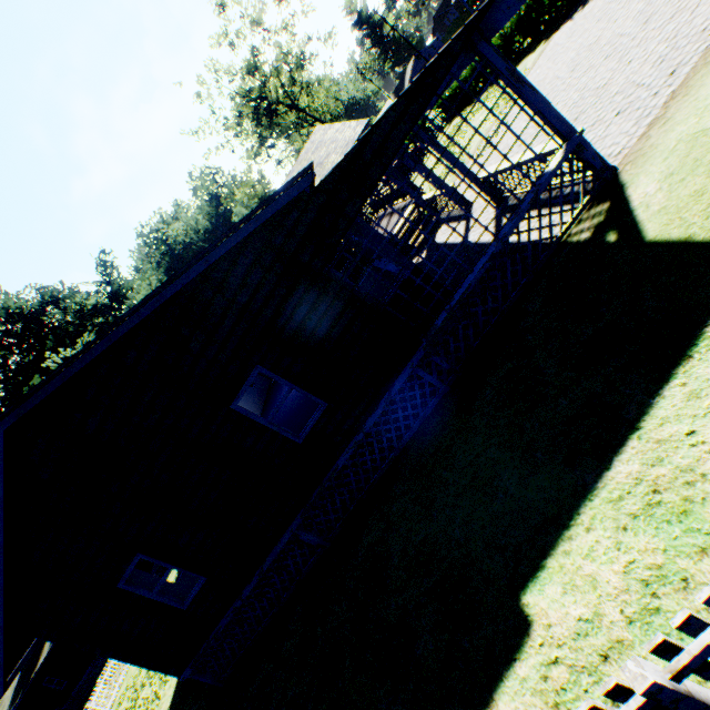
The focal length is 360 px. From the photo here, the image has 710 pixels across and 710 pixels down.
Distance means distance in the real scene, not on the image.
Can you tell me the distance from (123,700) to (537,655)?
77.6 feet

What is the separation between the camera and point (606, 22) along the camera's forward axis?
1059 cm

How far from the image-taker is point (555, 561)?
3826 millimetres

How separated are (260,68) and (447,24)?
6200cm

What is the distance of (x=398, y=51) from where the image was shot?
79875 mm

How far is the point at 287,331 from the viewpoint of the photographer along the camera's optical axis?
6590 millimetres

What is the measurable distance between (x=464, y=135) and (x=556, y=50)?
619cm

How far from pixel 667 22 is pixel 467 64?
4795mm

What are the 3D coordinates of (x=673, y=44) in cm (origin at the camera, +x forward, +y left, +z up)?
(702, -631, 613)

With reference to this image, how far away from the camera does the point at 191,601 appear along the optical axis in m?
8.16

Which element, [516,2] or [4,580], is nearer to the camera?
[516,2]

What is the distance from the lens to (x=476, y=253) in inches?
385

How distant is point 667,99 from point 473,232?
497 centimetres

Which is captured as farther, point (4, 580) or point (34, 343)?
point (34, 343)

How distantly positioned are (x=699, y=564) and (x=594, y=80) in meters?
11.4

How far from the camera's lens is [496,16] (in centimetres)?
566

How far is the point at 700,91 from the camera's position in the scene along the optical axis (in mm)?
5707

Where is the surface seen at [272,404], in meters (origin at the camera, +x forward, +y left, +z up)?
(20.28, 4.72, -2.82)

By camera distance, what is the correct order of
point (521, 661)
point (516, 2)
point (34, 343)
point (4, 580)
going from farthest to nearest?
point (34, 343), point (4, 580), point (516, 2), point (521, 661)

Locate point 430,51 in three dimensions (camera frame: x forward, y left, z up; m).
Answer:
(66.06, -14.14, 56.46)

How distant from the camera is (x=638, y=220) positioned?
212 inches

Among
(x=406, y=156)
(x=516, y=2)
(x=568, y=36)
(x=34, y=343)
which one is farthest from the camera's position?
(x=34, y=343)

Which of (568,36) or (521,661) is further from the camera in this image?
(568,36)
